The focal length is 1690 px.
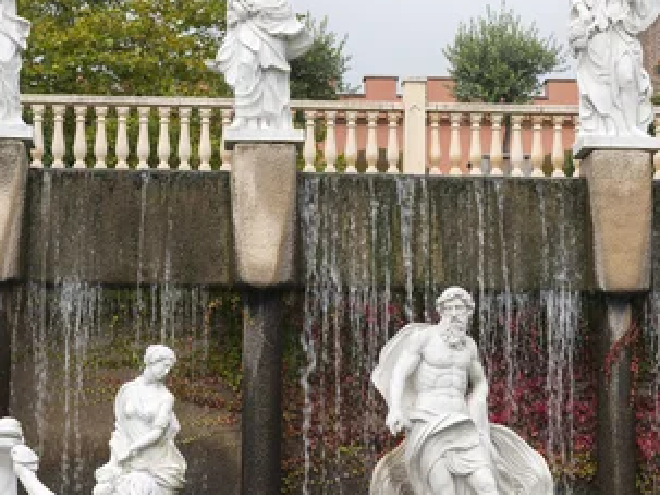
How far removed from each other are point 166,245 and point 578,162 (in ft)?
13.0

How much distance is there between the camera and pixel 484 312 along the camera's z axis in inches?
620

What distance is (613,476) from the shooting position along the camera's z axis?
15.3 meters

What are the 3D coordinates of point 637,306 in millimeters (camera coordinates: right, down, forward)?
(2860, 547, 15653)

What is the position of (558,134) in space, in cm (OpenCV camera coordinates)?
(230, -114, 1698)

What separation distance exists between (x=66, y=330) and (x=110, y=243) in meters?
0.90

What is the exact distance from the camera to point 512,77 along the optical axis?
37335 millimetres

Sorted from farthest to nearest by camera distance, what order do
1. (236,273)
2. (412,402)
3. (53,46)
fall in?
(53,46) → (236,273) → (412,402)

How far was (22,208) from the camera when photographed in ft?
50.7

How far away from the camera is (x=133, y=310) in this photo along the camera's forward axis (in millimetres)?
15818

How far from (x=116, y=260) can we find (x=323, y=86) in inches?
753

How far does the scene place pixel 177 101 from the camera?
16.5 metres

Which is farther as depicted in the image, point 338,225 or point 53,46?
point 53,46

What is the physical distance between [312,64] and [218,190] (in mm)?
20037

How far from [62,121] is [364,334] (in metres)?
3.60

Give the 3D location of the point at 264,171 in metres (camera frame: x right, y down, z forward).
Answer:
(-0.59, -0.68, 15.30)

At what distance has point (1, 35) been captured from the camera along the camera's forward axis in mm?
15374

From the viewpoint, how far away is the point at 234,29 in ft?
50.2

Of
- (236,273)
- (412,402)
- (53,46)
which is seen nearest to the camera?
(412,402)

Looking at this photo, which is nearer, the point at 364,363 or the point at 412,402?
the point at 412,402

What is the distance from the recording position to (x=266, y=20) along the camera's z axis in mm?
15229

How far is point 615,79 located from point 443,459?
15.3 ft

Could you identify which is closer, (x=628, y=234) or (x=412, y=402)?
(x=412, y=402)
